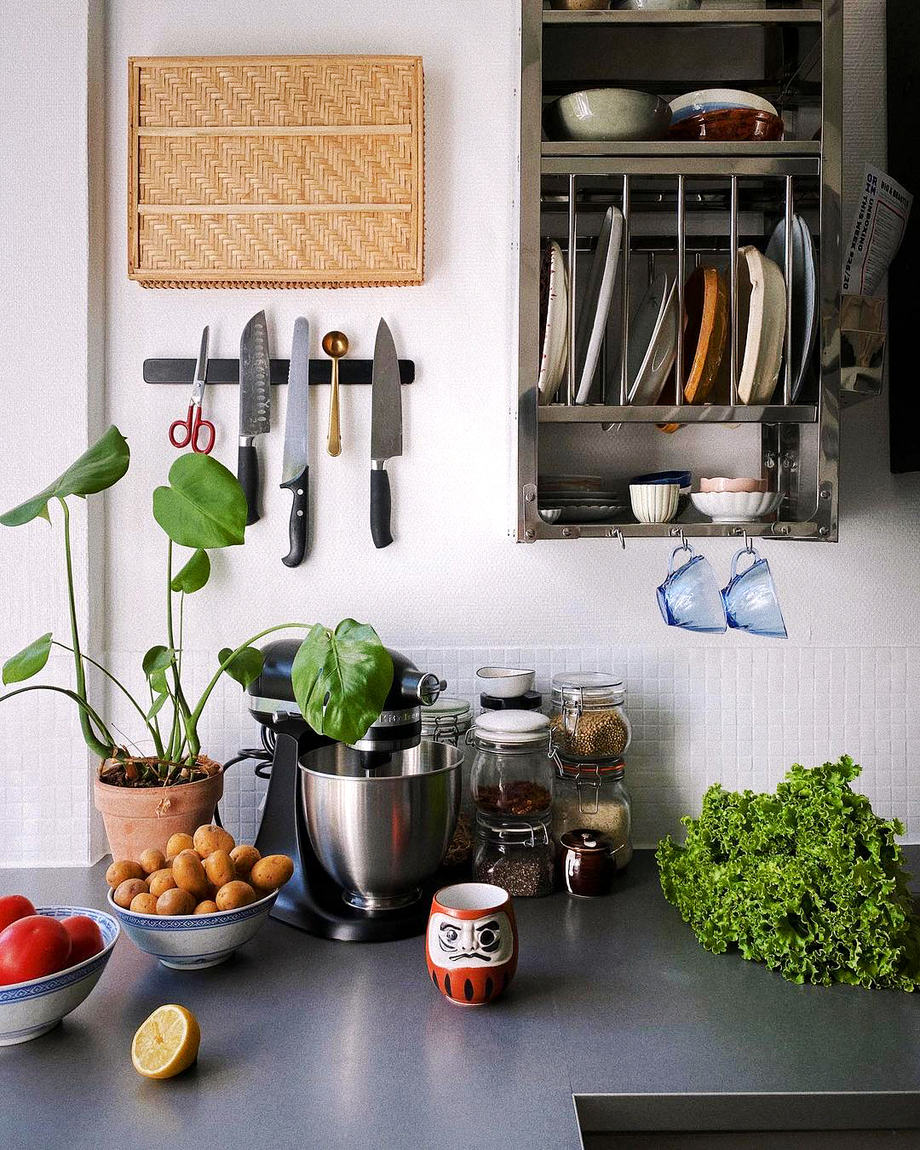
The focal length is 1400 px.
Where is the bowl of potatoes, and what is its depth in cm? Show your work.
Location: (196, 896)
Edge pixels: (117, 914), (292, 873)
Span in the image = √((292 - 117)² + (914 - 873)²) = 180 px
Physical span ≈ 18.6 cm
Depth = focal length × physical span / span in the image = 1400 × 18.6 / 180 = 144.7 cm
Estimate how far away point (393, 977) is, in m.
1.484
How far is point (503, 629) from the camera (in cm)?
187.1
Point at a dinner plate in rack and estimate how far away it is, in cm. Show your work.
Location: (598, 301)
Edge pixels: (577, 403), (614, 207)
Span in the image = √((614 - 577)² + (403 - 207)²) = 199 px
Physical span ≈ 23.4 cm
Depth = focal length × physical span / span in the image = 1400 × 23.4 / 199 = 164.6 cm
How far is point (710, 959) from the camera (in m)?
1.524
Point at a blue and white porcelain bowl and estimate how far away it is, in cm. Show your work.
Location: (193, 933)
Edge pixels: (129, 937), (261, 926)
Span in the image = √((261 - 129)² + (937 - 926)²) = 132 px
Physical span ≈ 13.7 cm
Depth = focal length × physical span / span in the image = 1400 × 13.7 / 132 = 145.3 cm
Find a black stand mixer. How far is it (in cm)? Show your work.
Location: (354, 807)
Edge pixels: (296, 640), (377, 940)
Span in the image = √((377 - 296)² + (940 - 640)²) = 311 px
Physical span ≈ 35.1 cm
Depth = focal length × physical span / span in the image = 1400 × 35.1 / 311 = 158.0 cm
